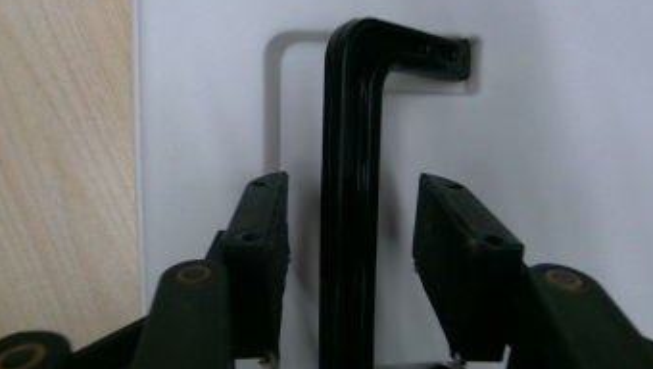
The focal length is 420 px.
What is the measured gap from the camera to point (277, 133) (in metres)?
0.114

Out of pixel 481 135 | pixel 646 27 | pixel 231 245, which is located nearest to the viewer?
pixel 231 245

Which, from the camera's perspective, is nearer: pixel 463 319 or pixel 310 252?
pixel 463 319

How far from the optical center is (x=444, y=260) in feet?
0.266

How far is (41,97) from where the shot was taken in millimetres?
128

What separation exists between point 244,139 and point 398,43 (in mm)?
50

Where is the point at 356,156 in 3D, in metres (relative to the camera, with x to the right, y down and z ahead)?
(0.006, -0.006, 0.085)

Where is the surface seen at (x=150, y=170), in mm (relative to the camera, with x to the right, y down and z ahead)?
(-48, -4, 112)

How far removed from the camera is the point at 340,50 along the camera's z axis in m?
0.079

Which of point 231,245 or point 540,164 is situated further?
point 540,164

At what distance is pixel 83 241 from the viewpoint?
136mm

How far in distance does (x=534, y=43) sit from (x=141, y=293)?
0.463 ft

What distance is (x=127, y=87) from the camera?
0.132 metres

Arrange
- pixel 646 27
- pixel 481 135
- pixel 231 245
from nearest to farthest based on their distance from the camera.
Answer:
pixel 231 245, pixel 481 135, pixel 646 27

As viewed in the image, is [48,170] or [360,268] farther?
[48,170]

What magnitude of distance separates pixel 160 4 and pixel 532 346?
110 mm

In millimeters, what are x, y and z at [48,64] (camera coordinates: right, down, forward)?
(-88, -38, 127)

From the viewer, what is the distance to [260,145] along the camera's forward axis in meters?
0.114

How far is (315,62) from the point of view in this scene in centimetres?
11.2

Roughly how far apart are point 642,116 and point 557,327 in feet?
0.337

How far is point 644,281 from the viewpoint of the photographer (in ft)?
0.403

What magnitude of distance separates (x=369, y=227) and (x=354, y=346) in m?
0.026

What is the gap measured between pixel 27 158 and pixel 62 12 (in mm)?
48
